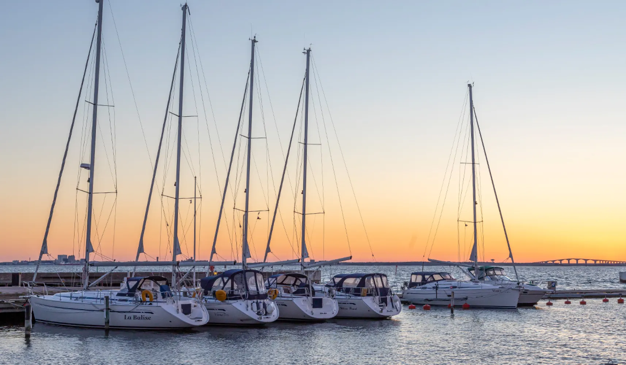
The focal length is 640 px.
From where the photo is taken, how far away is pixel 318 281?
66.3 meters

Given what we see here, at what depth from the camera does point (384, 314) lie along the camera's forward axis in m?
38.1

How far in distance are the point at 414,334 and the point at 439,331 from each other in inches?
78.6

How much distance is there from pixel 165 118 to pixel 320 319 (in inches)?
625

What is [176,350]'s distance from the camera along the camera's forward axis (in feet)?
87.3

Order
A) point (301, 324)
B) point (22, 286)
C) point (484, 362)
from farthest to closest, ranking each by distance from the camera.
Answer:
point (22, 286)
point (301, 324)
point (484, 362)

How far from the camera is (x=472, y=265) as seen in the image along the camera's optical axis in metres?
51.6

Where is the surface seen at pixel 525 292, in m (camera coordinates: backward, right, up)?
(-48.75, 16.06, -8.33)

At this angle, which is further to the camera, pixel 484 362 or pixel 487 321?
pixel 487 321

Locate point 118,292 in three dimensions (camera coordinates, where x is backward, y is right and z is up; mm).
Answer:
(-32156, -9683, -5511)

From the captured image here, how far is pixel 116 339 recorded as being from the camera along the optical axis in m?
28.9

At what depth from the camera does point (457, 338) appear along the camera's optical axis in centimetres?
3172

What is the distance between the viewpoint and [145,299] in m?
31.1

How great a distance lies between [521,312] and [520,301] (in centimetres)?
448

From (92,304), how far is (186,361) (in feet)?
30.9

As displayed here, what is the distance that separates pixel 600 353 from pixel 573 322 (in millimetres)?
12257

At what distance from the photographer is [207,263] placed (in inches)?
1487

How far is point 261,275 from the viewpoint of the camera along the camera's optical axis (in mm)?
34562

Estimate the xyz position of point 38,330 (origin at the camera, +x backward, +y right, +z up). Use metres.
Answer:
(-31.69, -13.51, -7.28)

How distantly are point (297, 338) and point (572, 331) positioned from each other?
15.5 m

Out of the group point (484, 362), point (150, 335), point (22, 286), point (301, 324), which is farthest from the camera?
point (22, 286)

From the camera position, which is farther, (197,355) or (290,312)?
(290,312)

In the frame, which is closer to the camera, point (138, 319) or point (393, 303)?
point (138, 319)
